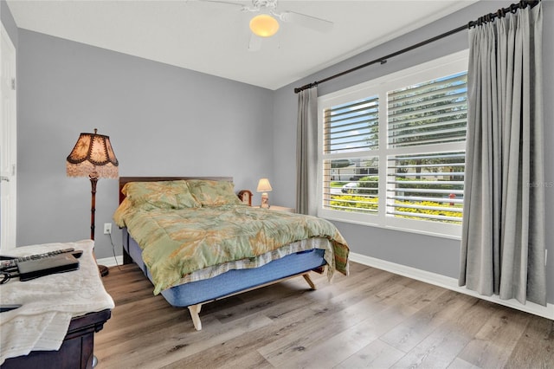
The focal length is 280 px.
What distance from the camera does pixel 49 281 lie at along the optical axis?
1034 millimetres

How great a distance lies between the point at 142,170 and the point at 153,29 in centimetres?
163

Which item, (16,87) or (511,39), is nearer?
(511,39)

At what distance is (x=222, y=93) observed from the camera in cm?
419

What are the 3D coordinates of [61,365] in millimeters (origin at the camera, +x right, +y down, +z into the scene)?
(-658, 554, 841)

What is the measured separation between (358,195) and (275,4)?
228 cm

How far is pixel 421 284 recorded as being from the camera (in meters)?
2.67

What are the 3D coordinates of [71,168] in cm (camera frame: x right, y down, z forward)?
(-195, -15, 261)

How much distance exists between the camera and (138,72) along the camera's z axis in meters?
3.47

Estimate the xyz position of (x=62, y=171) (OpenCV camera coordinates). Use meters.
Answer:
(-2.37, -0.14, 3.05)

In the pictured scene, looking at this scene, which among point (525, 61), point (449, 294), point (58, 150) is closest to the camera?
point (525, 61)

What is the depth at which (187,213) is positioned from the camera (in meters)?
2.81

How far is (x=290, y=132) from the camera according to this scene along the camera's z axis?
14.6 ft

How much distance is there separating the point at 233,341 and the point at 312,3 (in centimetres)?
274

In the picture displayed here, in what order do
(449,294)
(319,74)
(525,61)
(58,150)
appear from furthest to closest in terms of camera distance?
(319,74), (58,150), (449,294), (525,61)

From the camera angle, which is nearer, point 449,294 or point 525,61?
point 525,61

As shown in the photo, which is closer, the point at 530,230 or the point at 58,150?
the point at 530,230

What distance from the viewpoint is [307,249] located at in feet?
7.68

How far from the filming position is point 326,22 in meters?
2.12

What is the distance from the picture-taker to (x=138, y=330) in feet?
6.11

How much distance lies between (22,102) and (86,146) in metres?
0.91

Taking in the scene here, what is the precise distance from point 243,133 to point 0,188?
2.92 metres

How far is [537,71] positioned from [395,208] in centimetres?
165
